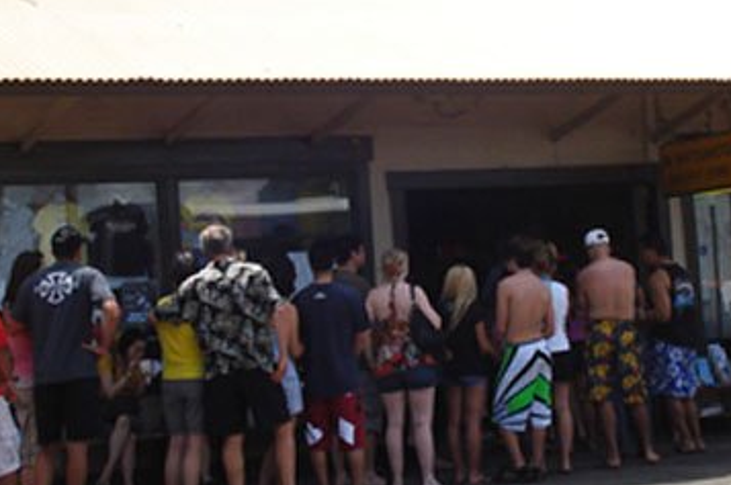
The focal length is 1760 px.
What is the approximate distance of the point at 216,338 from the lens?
11.6m

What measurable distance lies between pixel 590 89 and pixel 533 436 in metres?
2.99

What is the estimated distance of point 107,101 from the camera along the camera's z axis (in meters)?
13.8

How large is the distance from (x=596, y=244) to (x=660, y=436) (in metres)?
2.87

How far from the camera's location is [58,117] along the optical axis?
13604 millimetres

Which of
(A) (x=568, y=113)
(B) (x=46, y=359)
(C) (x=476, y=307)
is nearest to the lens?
(B) (x=46, y=359)

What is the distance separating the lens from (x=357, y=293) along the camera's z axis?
12445 mm

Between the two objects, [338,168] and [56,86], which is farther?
[338,168]

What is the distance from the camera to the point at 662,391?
48.5 ft

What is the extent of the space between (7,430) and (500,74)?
17.6 feet

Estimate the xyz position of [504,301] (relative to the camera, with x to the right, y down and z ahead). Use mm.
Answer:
(1039, 441, 13164)

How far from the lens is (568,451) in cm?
1360

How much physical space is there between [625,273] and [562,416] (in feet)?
4.09

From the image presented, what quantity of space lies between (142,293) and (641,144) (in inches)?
212

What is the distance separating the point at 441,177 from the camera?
1556 centimetres

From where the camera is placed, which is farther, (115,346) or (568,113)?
(568,113)

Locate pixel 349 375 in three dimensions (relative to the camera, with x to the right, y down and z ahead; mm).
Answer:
(-114, 919, 12249)

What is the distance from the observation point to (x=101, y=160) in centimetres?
1382

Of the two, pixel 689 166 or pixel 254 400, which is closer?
pixel 254 400

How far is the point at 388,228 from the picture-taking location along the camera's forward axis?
15173mm

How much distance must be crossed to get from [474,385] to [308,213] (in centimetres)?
242

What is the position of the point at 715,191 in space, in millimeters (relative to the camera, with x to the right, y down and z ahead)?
(3136, -460, 15754)

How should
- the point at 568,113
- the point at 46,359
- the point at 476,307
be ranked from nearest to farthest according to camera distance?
the point at 46,359, the point at 476,307, the point at 568,113
